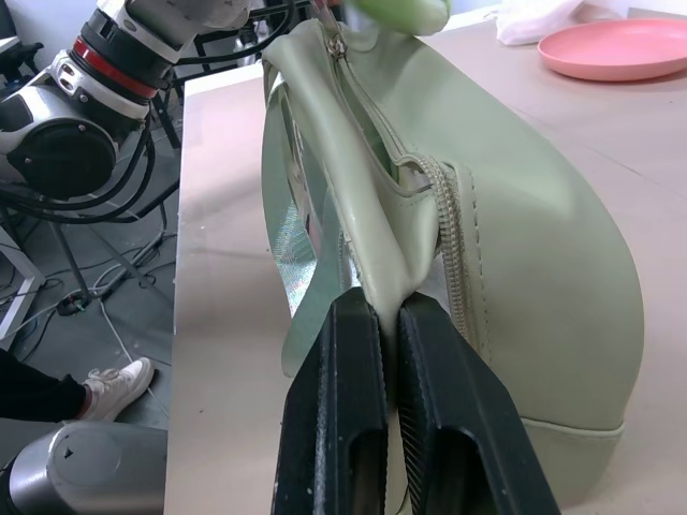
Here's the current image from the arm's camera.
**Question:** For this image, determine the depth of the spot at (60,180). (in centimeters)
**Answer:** 29.0 cm

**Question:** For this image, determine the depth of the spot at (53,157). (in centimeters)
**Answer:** 27.9 cm

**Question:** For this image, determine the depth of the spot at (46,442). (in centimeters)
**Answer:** 36.6 cm

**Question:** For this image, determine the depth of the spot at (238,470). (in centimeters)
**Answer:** 21.6 cm

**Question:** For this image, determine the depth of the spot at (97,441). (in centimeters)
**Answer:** 38.2 cm

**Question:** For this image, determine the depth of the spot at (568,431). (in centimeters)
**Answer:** 11.6 cm

